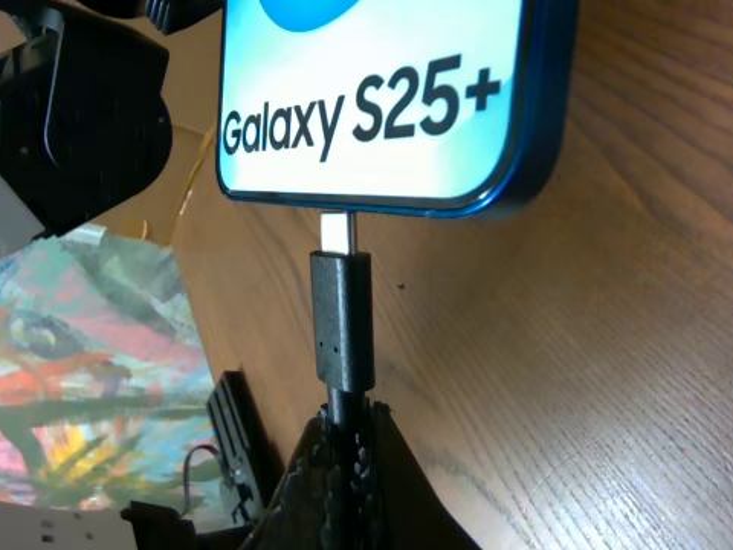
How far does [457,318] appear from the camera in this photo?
0.355 m

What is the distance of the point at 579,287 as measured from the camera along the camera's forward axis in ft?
0.965

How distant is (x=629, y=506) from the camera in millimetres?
257

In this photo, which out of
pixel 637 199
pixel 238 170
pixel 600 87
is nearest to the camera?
pixel 238 170

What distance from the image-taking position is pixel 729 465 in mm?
231

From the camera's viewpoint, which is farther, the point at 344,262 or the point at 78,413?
the point at 78,413

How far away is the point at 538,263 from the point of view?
0.315 metres

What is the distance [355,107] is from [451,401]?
0.985 feet

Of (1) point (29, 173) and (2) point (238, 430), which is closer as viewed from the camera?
(1) point (29, 173)

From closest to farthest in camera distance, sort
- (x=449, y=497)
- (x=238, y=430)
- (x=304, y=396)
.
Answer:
1. (x=449, y=497)
2. (x=304, y=396)
3. (x=238, y=430)

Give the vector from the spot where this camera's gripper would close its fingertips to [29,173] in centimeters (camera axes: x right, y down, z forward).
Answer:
(-11.1, -7.0, 7.0)

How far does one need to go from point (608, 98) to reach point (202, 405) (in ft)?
3.540

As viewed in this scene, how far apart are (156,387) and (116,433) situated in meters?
0.164

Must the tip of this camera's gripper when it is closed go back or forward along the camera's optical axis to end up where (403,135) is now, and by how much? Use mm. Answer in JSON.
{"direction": "back", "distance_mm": 26}

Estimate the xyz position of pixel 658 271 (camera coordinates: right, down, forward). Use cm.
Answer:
(15.0, -0.2, 26.4)

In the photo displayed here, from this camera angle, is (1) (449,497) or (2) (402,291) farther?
(2) (402,291)

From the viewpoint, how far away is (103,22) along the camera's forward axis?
0.529 ft

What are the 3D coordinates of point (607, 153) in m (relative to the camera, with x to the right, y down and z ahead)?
(0.138, -0.070, 0.294)

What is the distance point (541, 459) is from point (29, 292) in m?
0.827

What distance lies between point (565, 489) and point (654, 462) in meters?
0.051

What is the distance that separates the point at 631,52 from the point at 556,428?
0.722 feet

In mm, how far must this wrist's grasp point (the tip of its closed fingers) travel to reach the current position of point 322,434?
11

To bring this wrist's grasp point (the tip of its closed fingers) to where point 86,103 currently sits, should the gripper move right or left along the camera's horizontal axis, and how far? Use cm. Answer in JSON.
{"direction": "left", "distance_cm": 9.0}

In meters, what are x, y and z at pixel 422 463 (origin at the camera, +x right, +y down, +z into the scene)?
(0.039, 0.135, 0.357)

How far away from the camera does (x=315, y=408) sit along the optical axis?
0.458 meters

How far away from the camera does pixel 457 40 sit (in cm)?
6.4

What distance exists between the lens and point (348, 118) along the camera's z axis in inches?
2.99
